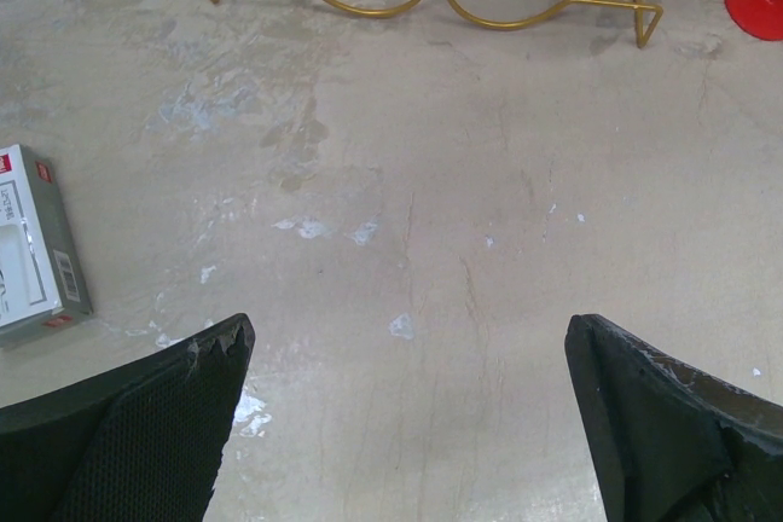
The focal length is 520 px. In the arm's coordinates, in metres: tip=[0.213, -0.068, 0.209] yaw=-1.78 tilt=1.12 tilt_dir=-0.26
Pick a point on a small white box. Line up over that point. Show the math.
Small white box: pixel (11, 265)
Spot straight below the gripper: (402, 362)
Offset right in the picture ≈ -0.226 m
Offset up in the picture ≈ 0.050 m
Picture right, in the arm's axes = (cos(yaw), sin(yaw)) = (cos(-1.78), sin(-1.78)) = (-0.208, -0.978)
Picture up, in the arm's axes = (-sin(yaw), cos(yaw)) = (0.978, -0.208)
Move = offset right · picture right + offset up · picture up = -0.226 · (-0.208, -0.978) + 0.050 · (0.978, -0.208) = (0.096, 0.211) m
Target = tip + move = (0.213, -0.068) + (0.096, 0.211) = (0.309, 0.143) m
Length of the move = √(0.096² + 0.211²) = 0.232 m
Lined up before moving (within 0.02 m)? 0.232 ≥ 0.02, so no
